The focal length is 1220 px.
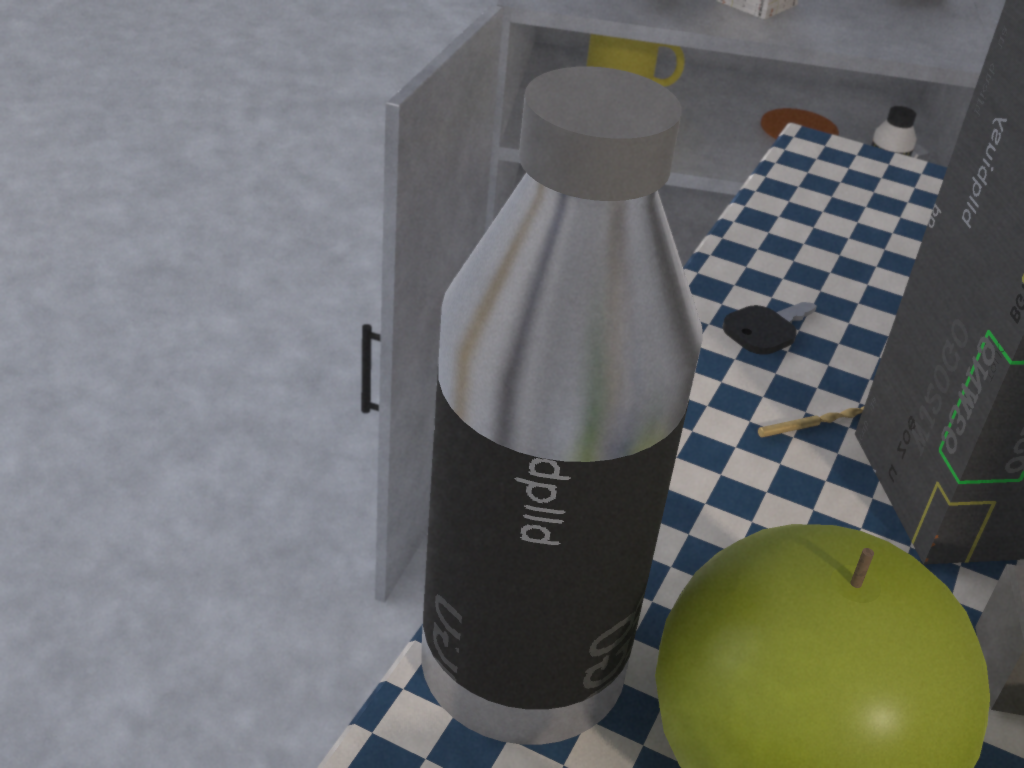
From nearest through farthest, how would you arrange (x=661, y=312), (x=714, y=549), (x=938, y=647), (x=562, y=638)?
1. (x=661, y=312)
2. (x=938, y=647)
3. (x=562, y=638)
4. (x=714, y=549)

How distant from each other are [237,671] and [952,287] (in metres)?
1.26

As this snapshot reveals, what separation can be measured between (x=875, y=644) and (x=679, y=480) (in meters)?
0.14

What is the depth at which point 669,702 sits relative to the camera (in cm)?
28.3

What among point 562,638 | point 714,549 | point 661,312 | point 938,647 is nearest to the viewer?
point 661,312

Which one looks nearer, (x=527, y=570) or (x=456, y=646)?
(x=527, y=570)

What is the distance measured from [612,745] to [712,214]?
1.45 meters

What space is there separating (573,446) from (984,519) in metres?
0.18

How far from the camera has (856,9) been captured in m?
1.42

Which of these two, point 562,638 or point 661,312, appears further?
point 562,638

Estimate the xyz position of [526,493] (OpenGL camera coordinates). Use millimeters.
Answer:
(3, -23, -259)

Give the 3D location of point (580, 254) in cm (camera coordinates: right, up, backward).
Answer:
(1.3, 2.5, -23.5)

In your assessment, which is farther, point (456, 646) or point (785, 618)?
point (456, 646)

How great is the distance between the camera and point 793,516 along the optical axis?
388mm

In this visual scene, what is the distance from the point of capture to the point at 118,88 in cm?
260.7

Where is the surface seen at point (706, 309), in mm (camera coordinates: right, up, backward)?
(76, 29, -474)

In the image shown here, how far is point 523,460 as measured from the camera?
0.833ft

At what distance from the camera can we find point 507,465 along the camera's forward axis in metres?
0.26

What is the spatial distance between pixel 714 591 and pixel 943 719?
2.17 inches

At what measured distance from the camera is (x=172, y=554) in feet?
5.26

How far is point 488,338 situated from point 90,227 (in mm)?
2098

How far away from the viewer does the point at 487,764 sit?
30.9cm

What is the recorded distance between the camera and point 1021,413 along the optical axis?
33.9 cm
